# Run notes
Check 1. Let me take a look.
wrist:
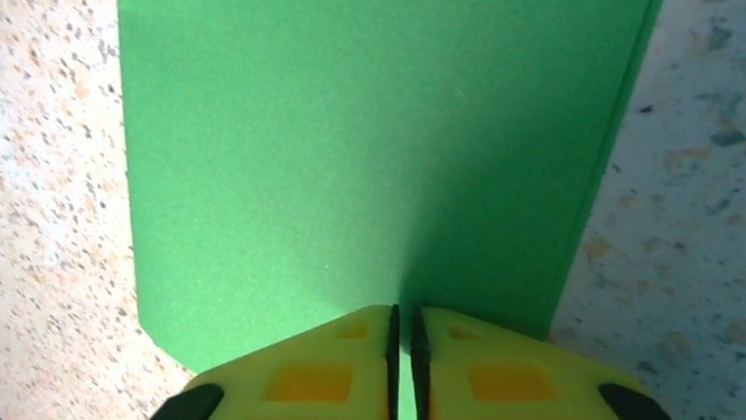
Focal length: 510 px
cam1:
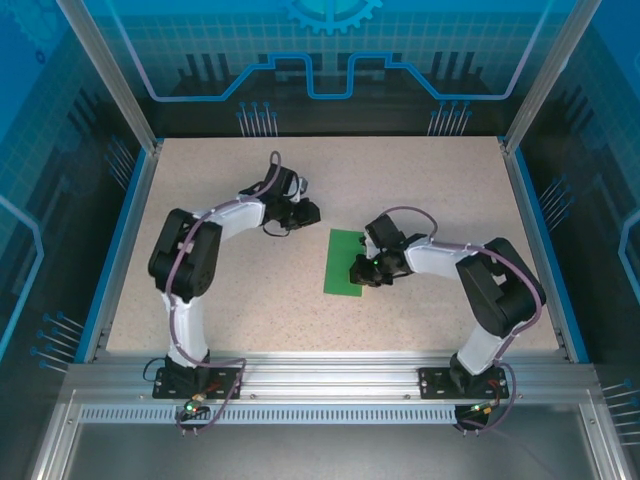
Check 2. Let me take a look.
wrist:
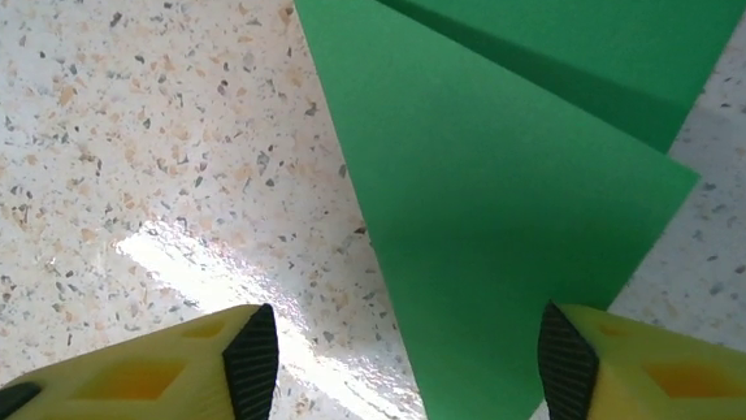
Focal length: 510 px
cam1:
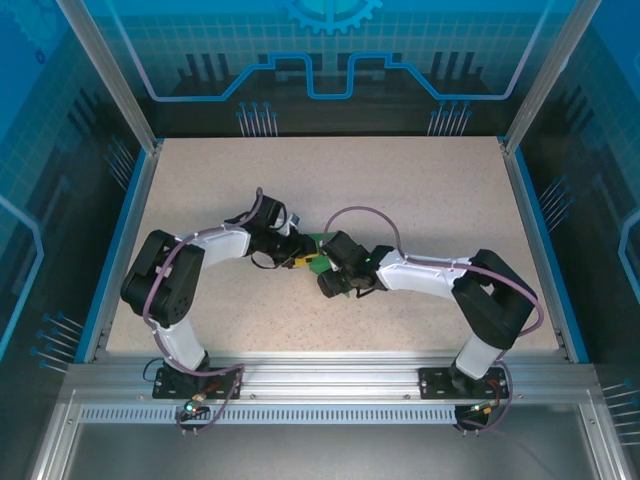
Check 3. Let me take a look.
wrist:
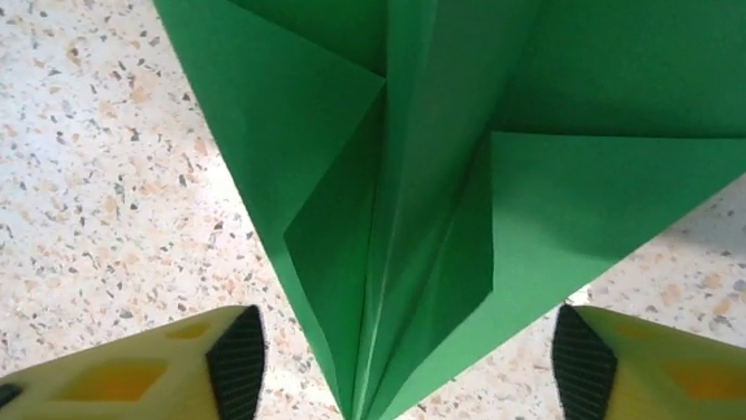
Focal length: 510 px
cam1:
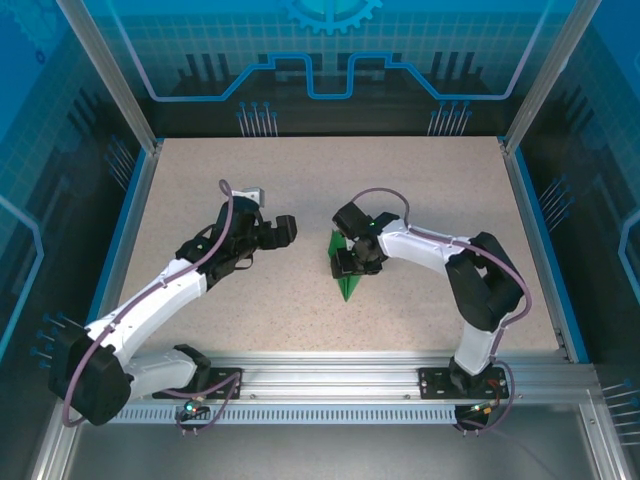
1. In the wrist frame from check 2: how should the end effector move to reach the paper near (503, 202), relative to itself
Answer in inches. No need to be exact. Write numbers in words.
Right one inch, up zero inches and forward one inch.
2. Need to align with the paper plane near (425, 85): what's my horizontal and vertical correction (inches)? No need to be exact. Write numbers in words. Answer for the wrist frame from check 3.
Right zero inches and up two inches.
